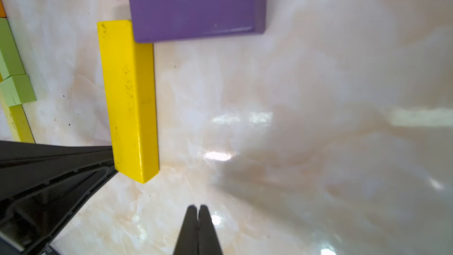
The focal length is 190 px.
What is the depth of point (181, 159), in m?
0.116
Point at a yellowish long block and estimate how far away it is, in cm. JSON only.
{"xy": [15, 114], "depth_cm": 25.2}
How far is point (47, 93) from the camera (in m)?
0.203
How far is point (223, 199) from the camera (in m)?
0.106
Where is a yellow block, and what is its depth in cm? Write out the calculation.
Location: (126, 56)
Edge pixels: (123, 20), (142, 182)
Apparent span = √((142 - 123)² + (182 - 20)²) = 163 px
Physical span ≈ 8.6 cm
Depth = focal length · physical span / apparent span = 190 · 8.6 / 163 = 10.0 cm
